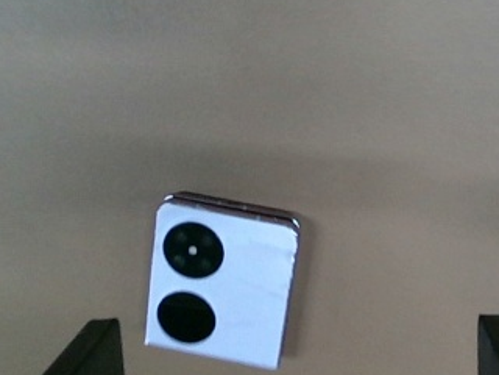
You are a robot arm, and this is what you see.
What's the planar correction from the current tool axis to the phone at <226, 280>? left: 45 millimeters, down: 44 millimeters
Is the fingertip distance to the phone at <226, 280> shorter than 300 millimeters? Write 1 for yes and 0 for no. 1
